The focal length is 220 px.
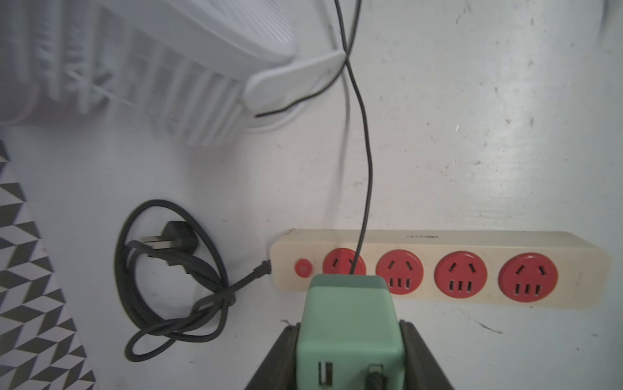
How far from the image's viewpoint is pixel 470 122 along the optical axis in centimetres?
16.3

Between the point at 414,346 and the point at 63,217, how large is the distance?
16.49 inches

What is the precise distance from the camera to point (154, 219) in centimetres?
24.6

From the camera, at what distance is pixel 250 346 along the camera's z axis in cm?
27.2

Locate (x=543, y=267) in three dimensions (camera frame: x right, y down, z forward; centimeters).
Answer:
(15.5, 4.3, 15.1)

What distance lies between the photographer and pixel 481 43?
0.494ft

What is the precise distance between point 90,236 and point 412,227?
386 mm

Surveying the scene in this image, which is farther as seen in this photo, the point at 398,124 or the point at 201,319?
the point at 201,319

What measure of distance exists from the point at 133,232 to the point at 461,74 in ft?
1.188

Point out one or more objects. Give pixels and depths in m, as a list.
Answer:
- mint-green plug adapter (347, 314): 0.085 m

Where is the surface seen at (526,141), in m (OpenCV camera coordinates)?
(0.150, -0.042, 0.160)

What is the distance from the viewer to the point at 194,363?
30.6cm

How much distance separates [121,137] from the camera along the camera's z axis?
0.228 m

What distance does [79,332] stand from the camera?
34.0cm

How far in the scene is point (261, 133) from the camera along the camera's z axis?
7.66 inches

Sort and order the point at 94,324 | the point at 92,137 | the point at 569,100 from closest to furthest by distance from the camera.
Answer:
the point at 569,100 → the point at 92,137 → the point at 94,324

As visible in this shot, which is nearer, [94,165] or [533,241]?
[533,241]

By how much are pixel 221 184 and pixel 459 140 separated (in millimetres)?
213
